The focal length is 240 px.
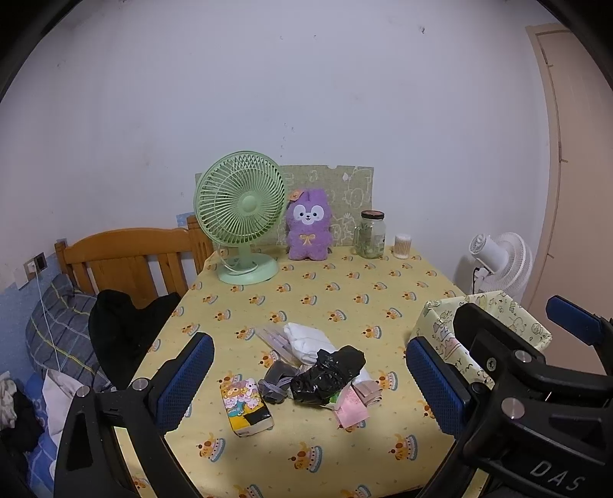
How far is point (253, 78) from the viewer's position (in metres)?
0.556

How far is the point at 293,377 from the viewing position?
278mm

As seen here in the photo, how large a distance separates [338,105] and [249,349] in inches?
28.48

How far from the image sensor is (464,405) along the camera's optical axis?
5.6 cm

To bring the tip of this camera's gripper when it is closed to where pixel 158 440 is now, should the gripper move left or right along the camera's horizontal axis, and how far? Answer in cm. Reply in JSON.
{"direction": "left", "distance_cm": 4.4}

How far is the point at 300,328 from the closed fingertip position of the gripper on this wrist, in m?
0.241

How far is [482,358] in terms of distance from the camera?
0.065m

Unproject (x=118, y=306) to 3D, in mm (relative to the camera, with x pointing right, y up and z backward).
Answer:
(-684, -139, -635)

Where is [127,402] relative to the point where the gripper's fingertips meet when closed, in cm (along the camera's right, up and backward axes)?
(-6.1, -1.1, 7.8)

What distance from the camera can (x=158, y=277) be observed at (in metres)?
0.812

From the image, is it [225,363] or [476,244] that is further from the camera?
[476,244]

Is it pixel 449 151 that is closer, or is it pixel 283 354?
pixel 283 354

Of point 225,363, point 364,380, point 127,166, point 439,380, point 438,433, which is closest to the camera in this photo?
point 439,380

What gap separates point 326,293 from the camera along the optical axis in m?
0.545

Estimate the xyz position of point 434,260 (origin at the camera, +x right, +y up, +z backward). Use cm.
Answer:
(51.1, 2.9, -87.2)

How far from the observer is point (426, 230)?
815mm

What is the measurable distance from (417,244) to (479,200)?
35.8 centimetres

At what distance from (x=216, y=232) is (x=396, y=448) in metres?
0.503

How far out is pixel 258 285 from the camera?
1.901 feet

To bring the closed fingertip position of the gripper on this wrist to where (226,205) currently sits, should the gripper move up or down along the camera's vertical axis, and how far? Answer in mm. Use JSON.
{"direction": "up", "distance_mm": 163}

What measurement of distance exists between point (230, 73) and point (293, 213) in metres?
0.534

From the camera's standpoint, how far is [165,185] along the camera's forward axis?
67.9 centimetres

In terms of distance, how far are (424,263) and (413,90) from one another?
608 mm

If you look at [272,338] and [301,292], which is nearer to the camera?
[272,338]

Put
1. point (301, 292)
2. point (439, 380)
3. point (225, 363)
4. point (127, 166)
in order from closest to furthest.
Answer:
point (439, 380) < point (225, 363) < point (301, 292) < point (127, 166)

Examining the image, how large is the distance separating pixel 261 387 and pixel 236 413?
0.050m

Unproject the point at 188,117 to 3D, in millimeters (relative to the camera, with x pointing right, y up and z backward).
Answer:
(-399, 496, -590)
